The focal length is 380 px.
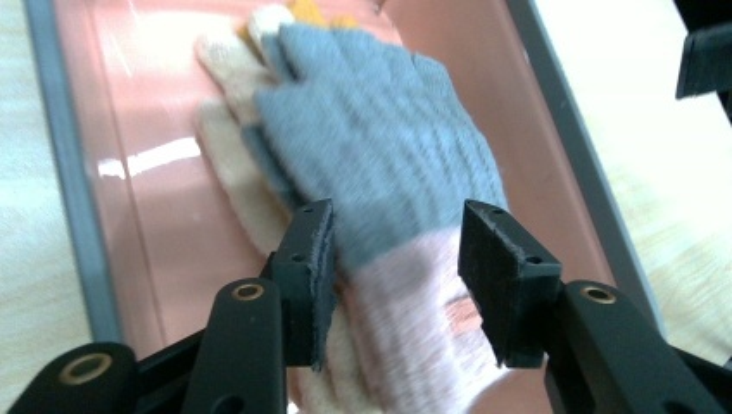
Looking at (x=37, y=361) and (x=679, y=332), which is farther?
(x=679, y=332)

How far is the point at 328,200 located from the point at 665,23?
0.633 meters

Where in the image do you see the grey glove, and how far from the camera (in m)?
(380, 140), 0.125 m

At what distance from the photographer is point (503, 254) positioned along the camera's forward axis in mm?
78

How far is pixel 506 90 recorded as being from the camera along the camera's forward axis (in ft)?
0.655

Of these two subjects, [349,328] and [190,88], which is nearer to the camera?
[349,328]

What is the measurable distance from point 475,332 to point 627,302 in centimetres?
6.2

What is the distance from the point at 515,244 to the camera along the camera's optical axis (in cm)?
7.7

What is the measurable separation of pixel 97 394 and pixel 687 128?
598mm

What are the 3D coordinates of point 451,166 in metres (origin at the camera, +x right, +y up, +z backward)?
(0.032, 0.015, -0.140)

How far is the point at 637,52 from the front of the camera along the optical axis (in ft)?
1.448

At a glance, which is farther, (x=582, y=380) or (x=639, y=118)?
(x=639, y=118)

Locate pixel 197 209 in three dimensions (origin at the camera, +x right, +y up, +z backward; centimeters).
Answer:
(-7.8, -0.1, -17.2)

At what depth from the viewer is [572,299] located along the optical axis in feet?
0.214

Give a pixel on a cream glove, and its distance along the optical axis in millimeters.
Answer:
(230, 173), 161 millimeters

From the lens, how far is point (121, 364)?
0.053m

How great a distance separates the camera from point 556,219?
0.188m

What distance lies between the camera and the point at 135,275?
0.154 m

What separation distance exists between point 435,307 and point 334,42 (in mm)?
112
